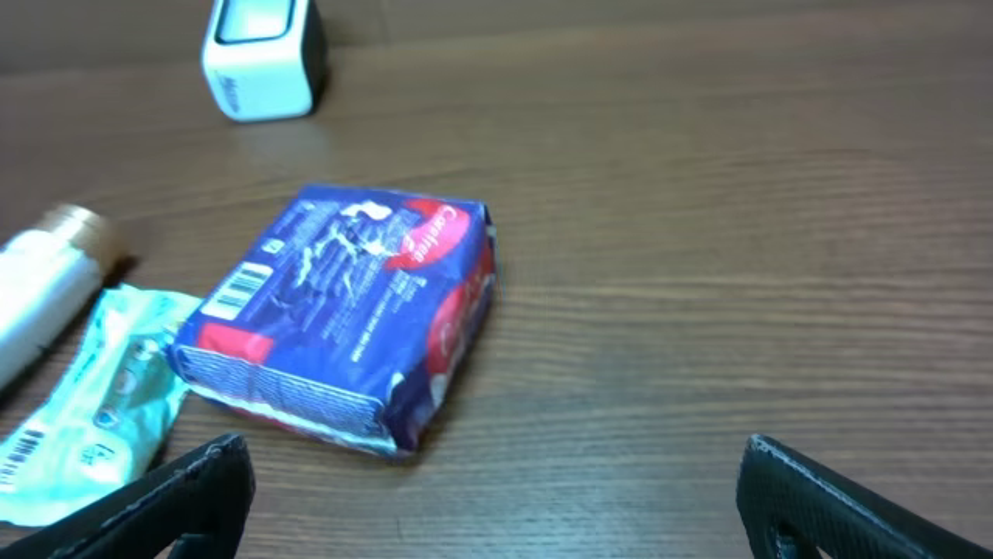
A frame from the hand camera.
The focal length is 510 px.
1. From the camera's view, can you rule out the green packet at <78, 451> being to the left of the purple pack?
no
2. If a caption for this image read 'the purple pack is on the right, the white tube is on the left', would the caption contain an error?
no
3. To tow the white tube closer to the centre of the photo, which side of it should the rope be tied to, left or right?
right
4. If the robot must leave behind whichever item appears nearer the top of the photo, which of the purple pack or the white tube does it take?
the purple pack
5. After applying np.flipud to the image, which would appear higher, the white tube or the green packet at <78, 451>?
the green packet
